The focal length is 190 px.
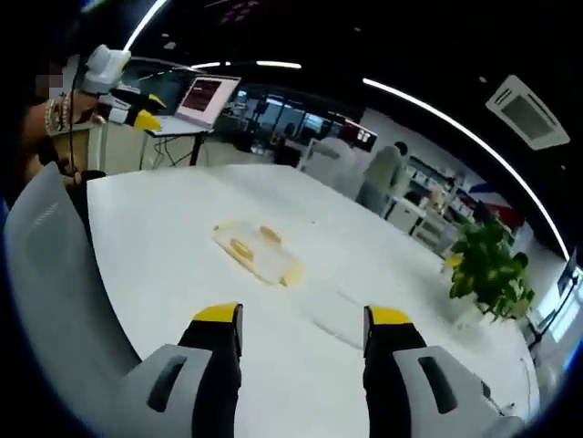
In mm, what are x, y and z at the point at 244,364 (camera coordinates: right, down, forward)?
(-70, 184, 192)

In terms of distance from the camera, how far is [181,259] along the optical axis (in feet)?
0.965

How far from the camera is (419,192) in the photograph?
474.8 centimetres

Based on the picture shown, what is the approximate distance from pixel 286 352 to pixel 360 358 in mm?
133

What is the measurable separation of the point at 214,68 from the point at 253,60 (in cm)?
133.3

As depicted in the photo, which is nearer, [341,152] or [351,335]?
[351,335]

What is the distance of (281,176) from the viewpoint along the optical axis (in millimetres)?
1000

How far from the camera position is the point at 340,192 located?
154.5 cm

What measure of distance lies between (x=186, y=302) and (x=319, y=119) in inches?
217.25

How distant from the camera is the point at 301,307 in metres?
0.320

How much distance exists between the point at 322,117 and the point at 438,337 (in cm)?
559.0

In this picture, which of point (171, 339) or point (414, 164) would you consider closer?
point (171, 339)

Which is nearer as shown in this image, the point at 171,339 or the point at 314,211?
the point at 171,339

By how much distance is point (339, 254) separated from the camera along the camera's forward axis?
53.9 centimetres

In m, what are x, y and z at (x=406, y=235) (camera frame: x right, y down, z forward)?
(0.660, 0.084, 1.051)

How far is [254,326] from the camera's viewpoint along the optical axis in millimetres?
252

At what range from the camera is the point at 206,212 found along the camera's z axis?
1.484 feet

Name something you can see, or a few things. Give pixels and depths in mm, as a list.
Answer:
- white desk (164,228): 333 mm
